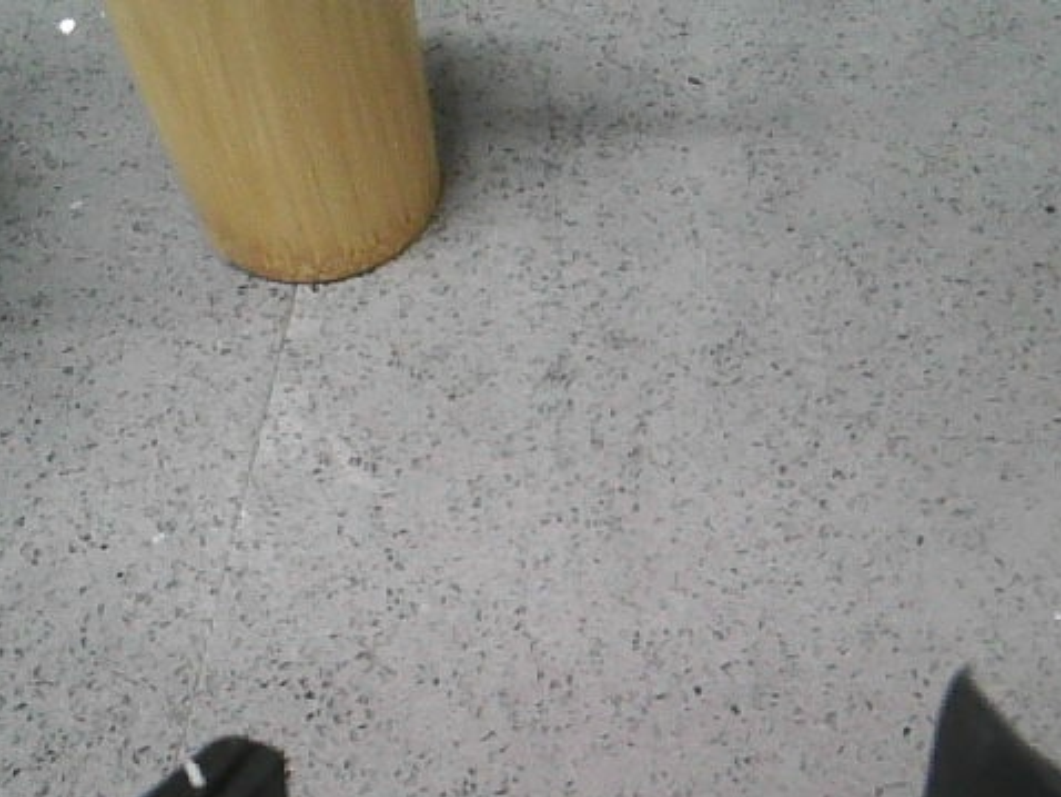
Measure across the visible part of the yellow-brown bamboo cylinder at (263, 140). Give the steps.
Actual span ~ 7.6 cm
Edges: (163, 140), (431, 140)
Apparent span = 431 - 163 = 268 px
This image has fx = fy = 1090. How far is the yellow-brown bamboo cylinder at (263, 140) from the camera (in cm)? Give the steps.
Depth = focal length * actual span / apparent span = 1090 * 7.6 / 268 = 30.9 cm
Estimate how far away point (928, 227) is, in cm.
34.8
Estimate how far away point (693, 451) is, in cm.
30.9
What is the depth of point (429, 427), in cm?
31.6
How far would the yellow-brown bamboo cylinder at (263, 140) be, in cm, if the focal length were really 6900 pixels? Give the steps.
Depth = focal length * actual span / apparent span = 6900 * 7.6 / 268 = 195.7 cm
